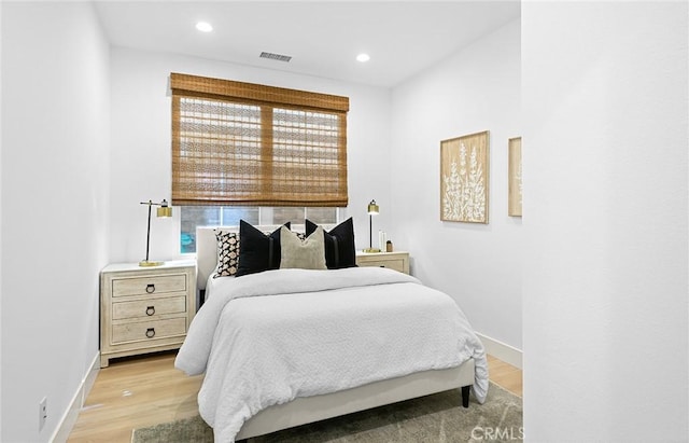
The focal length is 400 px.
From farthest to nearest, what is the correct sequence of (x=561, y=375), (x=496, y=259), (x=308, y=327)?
(x=496, y=259), (x=308, y=327), (x=561, y=375)

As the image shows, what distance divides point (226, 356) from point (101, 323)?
1.80 metres

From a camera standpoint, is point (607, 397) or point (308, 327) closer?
point (607, 397)

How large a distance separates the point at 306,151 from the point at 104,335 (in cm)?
256

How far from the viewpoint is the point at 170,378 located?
298 centimetres

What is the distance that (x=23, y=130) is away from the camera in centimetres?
161

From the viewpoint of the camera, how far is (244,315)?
210cm

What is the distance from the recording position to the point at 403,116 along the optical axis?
4680 mm

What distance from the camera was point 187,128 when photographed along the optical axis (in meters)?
3.92

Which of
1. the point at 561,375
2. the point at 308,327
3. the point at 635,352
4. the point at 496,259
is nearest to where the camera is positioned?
the point at 635,352

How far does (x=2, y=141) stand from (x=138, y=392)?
77.5 inches

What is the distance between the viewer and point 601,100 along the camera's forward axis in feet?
2.42

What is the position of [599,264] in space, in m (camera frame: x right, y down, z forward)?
(0.47, 0.08, 0.75)

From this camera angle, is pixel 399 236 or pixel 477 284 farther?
pixel 399 236

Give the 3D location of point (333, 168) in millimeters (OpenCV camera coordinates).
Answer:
(-129, -601, 4598)

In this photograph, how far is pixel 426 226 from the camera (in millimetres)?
4262

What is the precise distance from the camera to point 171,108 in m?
3.87

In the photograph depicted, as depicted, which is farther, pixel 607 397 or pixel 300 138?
pixel 300 138

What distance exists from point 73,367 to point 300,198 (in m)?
2.57

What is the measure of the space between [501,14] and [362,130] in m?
2.01

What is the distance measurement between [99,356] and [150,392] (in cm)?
73

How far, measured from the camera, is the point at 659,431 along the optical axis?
0.65 m

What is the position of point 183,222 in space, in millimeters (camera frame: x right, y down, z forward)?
(-1590, 11, 3988)
